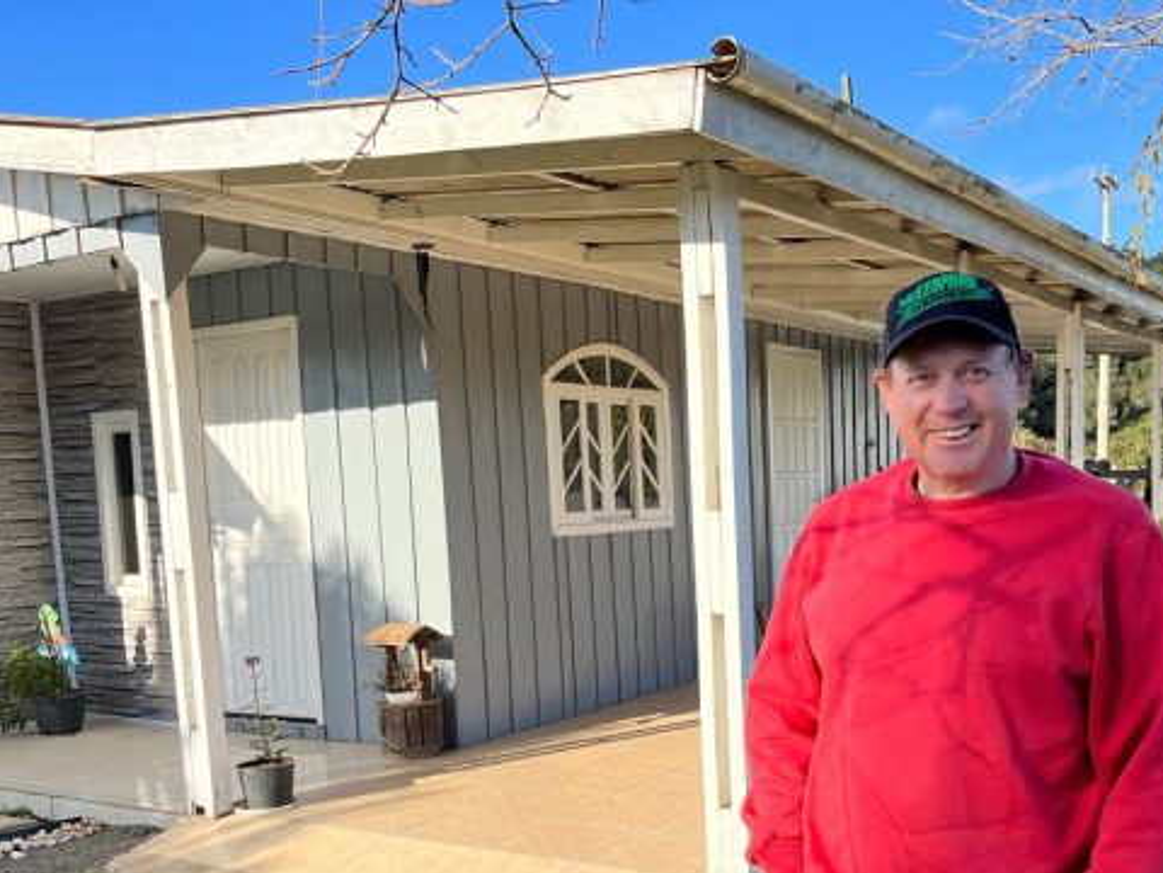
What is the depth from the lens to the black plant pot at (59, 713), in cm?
587.9
